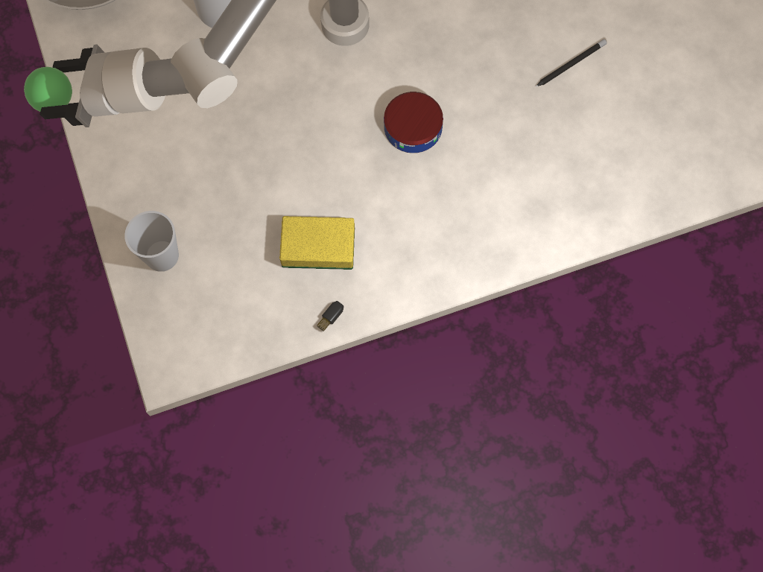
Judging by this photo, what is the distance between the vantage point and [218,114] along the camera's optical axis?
1.66 m

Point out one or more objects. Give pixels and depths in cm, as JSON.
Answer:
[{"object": "pen", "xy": [572, 62], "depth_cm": 167.5}, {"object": "cup", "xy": [153, 240], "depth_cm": 158.7}]

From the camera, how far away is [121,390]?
2332 mm

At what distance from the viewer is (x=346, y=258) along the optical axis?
5.096ft

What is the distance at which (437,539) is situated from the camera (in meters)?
2.23

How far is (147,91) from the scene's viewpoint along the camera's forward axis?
1.33m

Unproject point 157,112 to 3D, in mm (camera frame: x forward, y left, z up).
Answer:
(1664, 329, 254)

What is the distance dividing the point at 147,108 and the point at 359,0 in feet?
1.55

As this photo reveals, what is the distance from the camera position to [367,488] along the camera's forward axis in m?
2.27

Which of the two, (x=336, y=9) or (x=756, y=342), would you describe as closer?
(x=336, y=9)

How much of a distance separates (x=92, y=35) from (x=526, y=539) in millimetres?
1249

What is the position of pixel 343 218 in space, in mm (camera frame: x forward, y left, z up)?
(1572, 52, 93)

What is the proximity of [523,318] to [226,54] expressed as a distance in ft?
4.00

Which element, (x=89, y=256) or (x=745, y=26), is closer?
(x=745, y=26)

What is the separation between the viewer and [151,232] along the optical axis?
1569mm

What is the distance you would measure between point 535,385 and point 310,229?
2.992 ft

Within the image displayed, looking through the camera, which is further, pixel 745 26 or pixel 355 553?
pixel 355 553

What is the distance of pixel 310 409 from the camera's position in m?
2.32
